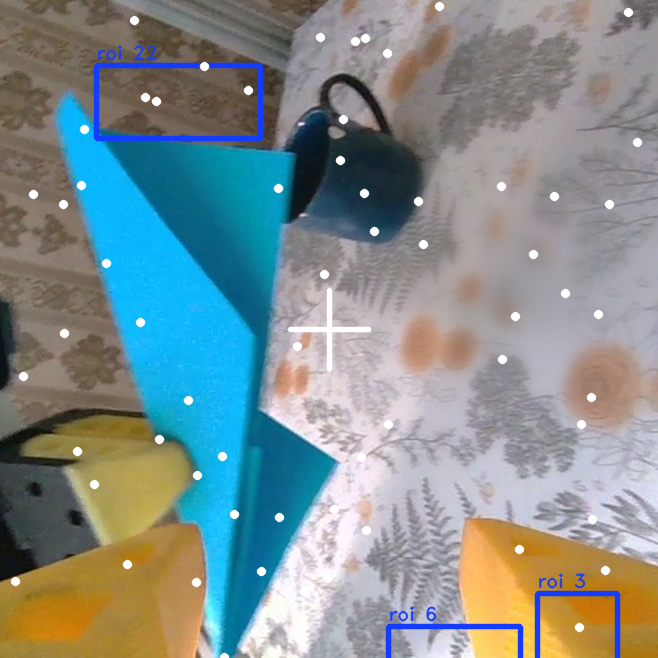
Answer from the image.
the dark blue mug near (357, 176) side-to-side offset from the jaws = Right 23 mm
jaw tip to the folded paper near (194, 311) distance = 115 mm
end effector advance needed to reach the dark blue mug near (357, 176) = 350 mm
